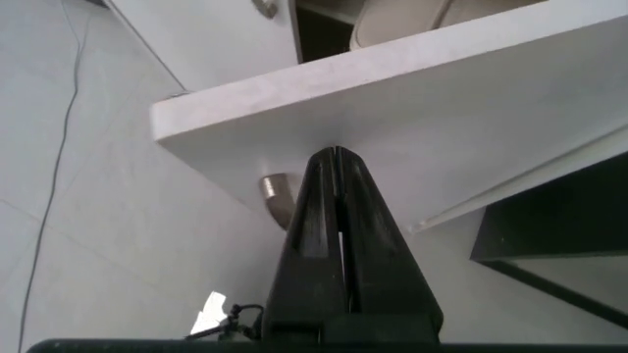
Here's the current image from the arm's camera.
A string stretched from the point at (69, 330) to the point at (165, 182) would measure 512 millimeters.
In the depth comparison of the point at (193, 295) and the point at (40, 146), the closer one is the point at (193, 295).
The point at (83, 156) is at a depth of 1092 millimeters.
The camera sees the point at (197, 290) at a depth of 938 millimeters.
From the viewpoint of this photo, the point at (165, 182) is 1029 millimeters away.
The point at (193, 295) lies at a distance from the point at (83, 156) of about 620 millimeters.
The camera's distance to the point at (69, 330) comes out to 947 millimeters.
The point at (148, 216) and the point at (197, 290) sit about 285 millimeters from each other.
